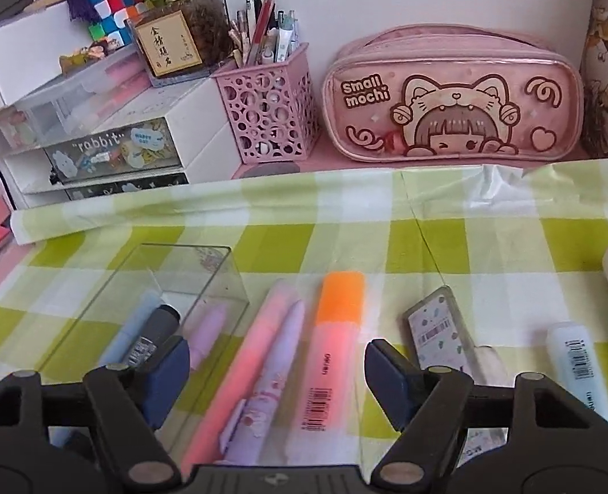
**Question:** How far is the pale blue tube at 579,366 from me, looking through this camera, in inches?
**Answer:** 6.4in

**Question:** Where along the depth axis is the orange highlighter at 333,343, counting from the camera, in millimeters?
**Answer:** 209mm

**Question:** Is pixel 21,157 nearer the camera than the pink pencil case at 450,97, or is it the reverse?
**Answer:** the pink pencil case at 450,97

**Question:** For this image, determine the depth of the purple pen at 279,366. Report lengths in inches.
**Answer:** 8.1in

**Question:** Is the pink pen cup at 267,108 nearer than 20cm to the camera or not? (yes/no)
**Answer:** no

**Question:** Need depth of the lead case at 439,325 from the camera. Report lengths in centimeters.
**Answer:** 20.0cm

